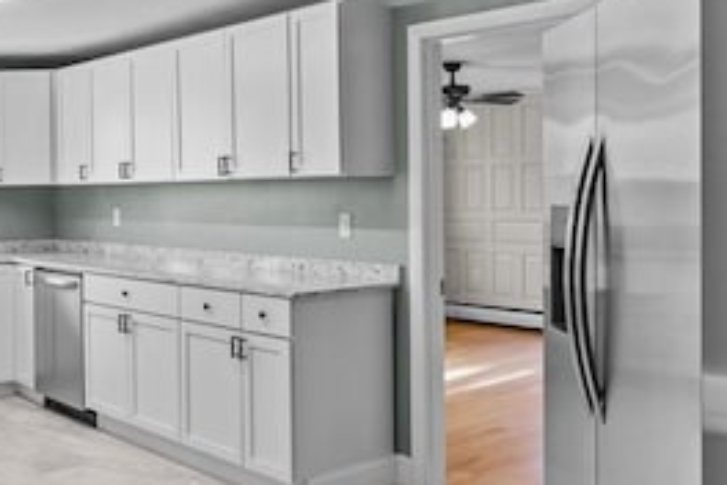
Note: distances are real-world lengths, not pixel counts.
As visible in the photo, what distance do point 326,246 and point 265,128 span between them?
2.17ft

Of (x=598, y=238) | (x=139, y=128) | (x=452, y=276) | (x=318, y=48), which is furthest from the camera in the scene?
(x=452, y=276)

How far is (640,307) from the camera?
2.25 m

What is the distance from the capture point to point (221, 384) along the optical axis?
423 centimetres

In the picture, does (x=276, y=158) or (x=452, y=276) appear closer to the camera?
(x=276, y=158)

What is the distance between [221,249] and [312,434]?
5.21ft

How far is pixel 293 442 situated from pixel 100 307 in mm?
1633

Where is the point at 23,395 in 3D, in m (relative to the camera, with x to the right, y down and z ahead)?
(-2.17, 0.98, 5.72)

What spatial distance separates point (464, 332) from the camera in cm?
916

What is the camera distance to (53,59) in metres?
6.22

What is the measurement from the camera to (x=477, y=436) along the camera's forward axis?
5.26 m

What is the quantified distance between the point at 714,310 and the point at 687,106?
0.41 metres

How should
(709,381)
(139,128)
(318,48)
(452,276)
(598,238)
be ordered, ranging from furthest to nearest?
(452,276) → (139,128) → (318,48) → (598,238) → (709,381)

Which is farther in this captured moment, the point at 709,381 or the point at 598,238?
the point at 598,238

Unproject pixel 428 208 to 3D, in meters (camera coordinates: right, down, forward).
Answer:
(0.26, -0.15, 4.21)

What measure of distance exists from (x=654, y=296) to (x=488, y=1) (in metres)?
2.11

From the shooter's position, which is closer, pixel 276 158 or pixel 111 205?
pixel 276 158

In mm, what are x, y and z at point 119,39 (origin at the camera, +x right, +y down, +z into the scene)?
(-1485, -1234, 5490)

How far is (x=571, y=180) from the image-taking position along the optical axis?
2.72 metres

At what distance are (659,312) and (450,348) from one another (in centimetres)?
602

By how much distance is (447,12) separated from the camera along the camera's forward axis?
13.6 feet

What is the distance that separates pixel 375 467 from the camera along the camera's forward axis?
4.26m

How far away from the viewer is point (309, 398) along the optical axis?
397 centimetres
